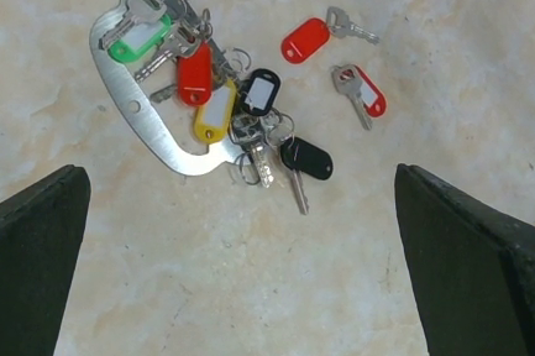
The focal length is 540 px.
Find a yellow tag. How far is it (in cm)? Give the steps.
Location: (215, 110)
Edges: (206, 142), (221, 87)
Size in pixels = √((221 - 206)² + (142 - 87)²) = 57 px
Physical size ≈ 3.9 cm
Depth = focal length × physical size / size in pixels = 540 × 3.9 / 57 = 36.9 cm
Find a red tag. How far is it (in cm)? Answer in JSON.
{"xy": [310, 36], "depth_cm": 41.4}
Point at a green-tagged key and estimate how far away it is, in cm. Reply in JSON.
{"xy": [146, 35], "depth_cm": 35.8}
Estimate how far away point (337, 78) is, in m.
0.415
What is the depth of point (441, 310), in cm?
11.3
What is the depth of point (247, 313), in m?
0.344
